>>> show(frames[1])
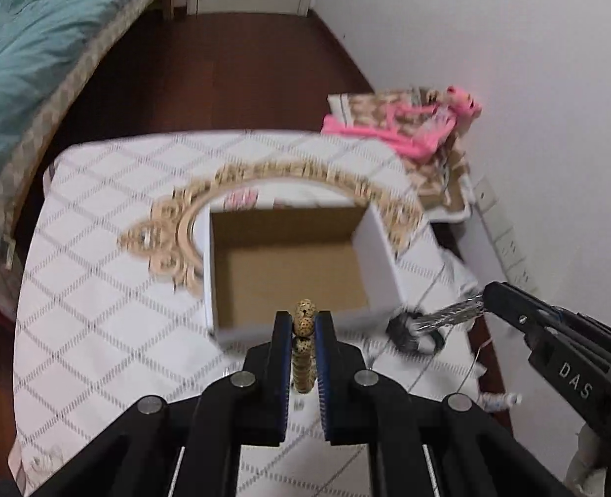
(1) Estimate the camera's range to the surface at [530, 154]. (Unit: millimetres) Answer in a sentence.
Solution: The z-distance from the camera to the surface at [530, 154] is 584 millimetres.
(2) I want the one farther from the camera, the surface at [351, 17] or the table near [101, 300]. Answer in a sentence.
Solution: Looking at the surface at [351, 17] and the table near [101, 300], the one further back is the surface at [351, 17].
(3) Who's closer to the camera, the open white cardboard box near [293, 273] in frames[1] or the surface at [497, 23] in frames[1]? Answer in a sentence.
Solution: Checking the open white cardboard box near [293, 273] in frames[1] against the surface at [497, 23] in frames[1], the one with less depth is the open white cardboard box near [293, 273] in frames[1].
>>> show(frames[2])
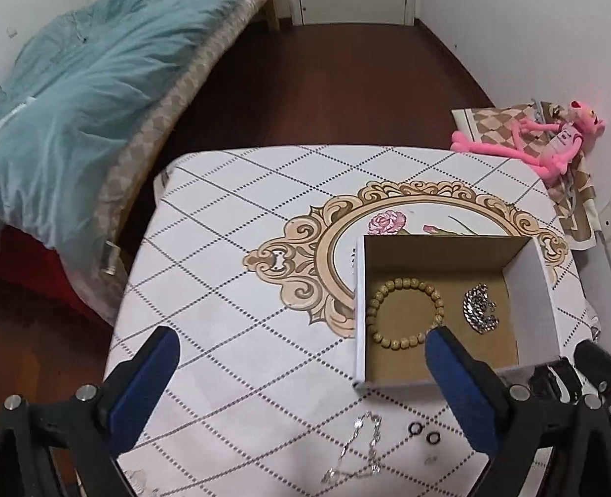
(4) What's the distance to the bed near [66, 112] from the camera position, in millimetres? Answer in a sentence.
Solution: In this image, the depth of the bed near [66, 112] is roughly 324 millimetres.
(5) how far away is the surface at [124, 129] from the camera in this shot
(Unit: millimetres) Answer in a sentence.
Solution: In this image, the depth of the surface at [124, 129] is roughly 444 millimetres.
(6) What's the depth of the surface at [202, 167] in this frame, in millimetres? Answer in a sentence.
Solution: Looking through the camera, the surface at [202, 167] is about 422 millimetres away.
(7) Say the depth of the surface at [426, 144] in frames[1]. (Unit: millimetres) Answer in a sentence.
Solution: The distance from the camera to the surface at [426, 144] in frames[1] is 728 millimetres.
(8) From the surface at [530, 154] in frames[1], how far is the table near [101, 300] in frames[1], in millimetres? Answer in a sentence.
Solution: The surface at [530, 154] in frames[1] and the table near [101, 300] in frames[1] are 904 millimetres apart.
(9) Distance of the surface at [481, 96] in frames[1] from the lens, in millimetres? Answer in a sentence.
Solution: Seen from the camera, the surface at [481, 96] in frames[1] lies at a depth of 695 millimetres.
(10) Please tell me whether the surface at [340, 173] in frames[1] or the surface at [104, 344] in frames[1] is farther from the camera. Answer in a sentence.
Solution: As for the surface at [340, 173] in frames[1] and the surface at [104, 344] in frames[1], the farther away is the surface at [340, 173] in frames[1].
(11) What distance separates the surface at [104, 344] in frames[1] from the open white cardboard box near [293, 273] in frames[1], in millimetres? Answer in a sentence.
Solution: The estimated distance from the open white cardboard box near [293, 273] in frames[1] to the surface at [104, 344] in frames[1] is 233 millimetres.
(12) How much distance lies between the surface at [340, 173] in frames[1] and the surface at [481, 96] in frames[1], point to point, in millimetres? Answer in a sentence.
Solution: A string stretched from the surface at [340, 173] in frames[1] to the surface at [481, 96] in frames[1] would measure 621 millimetres.
